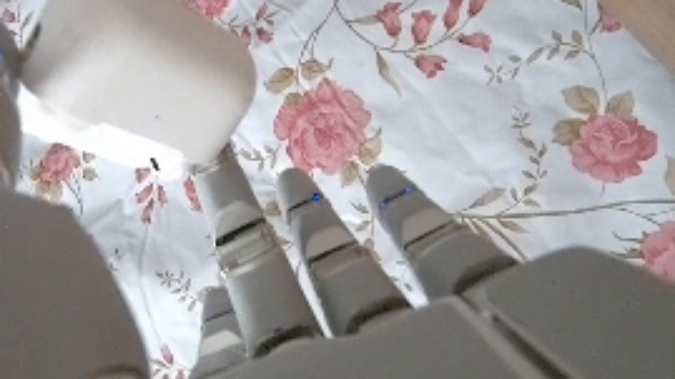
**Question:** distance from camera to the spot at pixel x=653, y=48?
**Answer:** approx. 42.9 cm

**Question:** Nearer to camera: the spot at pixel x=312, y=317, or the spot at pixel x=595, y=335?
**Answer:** the spot at pixel x=595, y=335

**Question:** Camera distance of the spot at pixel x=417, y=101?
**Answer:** approx. 48.9 cm

